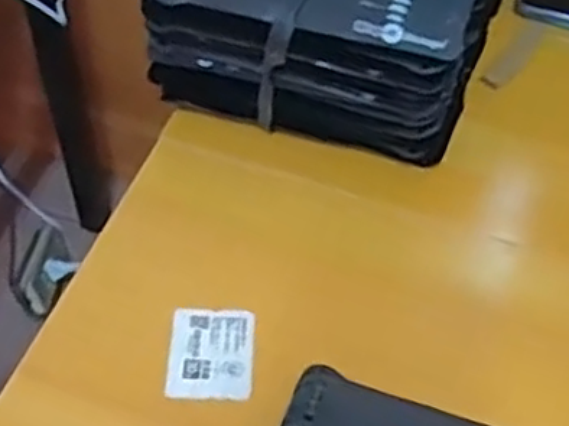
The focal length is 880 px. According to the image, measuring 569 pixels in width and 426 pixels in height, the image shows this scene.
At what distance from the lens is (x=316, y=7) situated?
55.2cm

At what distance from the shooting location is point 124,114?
107.1 centimetres

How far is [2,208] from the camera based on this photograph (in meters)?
1.189

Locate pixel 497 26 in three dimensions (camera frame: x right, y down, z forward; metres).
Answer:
(0.171, -0.150, 0.707)

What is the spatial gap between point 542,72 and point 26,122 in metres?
0.791

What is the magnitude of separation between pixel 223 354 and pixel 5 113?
31.45 inches

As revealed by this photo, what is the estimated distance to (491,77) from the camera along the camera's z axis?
669 millimetres

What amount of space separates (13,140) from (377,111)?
79.8 cm

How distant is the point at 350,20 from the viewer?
549 millimetres

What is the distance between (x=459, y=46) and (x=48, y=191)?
794 millimetres

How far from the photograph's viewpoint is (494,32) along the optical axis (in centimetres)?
70.2

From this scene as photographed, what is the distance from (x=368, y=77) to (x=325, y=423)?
0.706 feet

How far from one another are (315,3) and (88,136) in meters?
0.574

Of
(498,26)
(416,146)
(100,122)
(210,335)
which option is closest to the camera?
(210,335)

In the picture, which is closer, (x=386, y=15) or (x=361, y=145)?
(x=386, y=15)

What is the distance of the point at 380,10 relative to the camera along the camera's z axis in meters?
0.552

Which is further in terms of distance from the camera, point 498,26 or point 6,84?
point 6,84

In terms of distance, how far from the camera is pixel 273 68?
573mm

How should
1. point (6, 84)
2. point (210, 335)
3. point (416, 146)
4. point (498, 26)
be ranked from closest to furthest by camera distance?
point (210, 335), point (416, 146), point (498, 26), point (6, 84)

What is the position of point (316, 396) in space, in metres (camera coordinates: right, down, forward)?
(0.018, 0.102, 0.496)

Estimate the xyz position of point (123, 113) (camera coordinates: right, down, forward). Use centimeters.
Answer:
(-19.5, -12.1, 107.1)

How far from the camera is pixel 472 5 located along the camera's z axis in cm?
55.7

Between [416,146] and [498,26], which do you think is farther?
[498,26]
